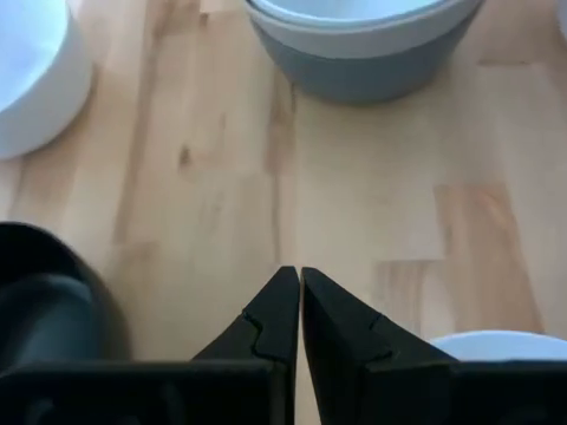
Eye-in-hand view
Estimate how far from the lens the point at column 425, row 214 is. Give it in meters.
Depth: 0.249m.
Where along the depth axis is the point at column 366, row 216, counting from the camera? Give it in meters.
Maybe 0.254m.
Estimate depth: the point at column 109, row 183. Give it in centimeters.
It's about 29.6cm away.
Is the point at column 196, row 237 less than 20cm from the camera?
No.
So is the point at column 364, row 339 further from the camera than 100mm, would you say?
No.
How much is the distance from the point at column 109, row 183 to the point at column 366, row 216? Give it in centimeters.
~19.8cm
